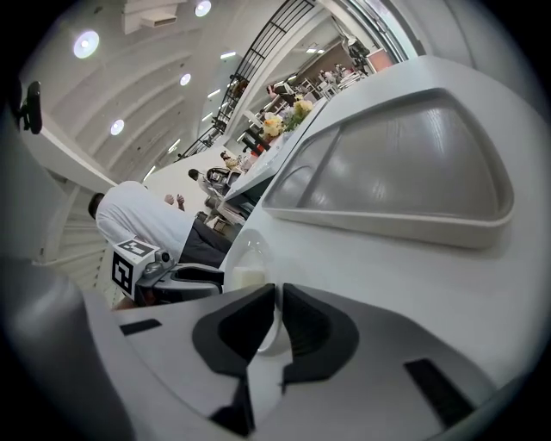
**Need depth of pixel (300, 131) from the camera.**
approx. 0.499 m

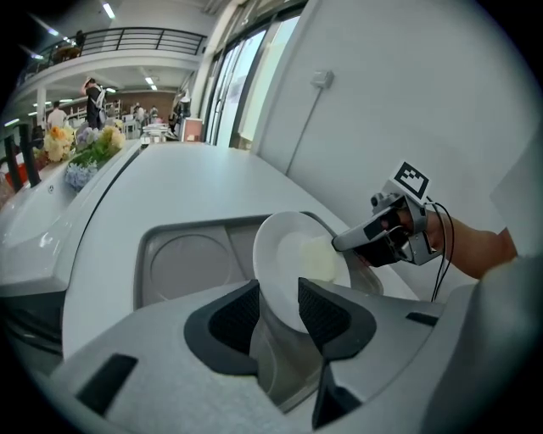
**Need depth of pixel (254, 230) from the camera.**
approx. 0.227 m

